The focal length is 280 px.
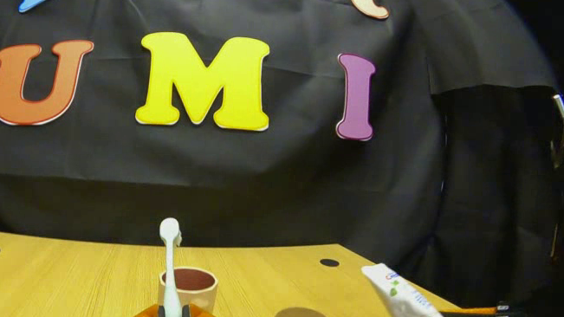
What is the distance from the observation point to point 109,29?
0.588 m

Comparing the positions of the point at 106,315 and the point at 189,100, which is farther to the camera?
the point at 189,100

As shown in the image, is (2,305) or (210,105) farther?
(210,105)

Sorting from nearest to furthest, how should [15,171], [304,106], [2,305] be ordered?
[2,305] < [15,171] < [304,106]

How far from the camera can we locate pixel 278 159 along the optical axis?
0.729 m

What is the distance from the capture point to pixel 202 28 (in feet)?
2.267

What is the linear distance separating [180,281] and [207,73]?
1.920ft

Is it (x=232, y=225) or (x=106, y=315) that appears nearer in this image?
(x=106, y=315)

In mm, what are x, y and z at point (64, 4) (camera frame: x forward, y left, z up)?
(526, 561, 579)

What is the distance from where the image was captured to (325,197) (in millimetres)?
811

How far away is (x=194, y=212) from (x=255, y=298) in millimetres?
310

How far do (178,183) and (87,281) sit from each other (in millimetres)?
341

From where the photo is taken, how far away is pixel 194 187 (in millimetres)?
637

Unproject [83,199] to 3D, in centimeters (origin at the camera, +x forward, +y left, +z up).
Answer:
(52.0, 45.9, -10.3)

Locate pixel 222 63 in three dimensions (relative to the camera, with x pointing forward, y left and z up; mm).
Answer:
(701, 140, 292)

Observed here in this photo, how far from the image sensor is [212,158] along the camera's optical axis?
2.175ft

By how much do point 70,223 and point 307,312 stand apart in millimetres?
585

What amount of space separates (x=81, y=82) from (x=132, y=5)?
0.323 m

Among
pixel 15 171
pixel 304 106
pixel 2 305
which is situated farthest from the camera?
pixel 304 106

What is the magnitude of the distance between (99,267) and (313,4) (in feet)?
3.494

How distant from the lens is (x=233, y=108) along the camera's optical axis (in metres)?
0.700

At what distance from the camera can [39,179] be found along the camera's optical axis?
462 mm

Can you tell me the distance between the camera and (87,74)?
0.549 m
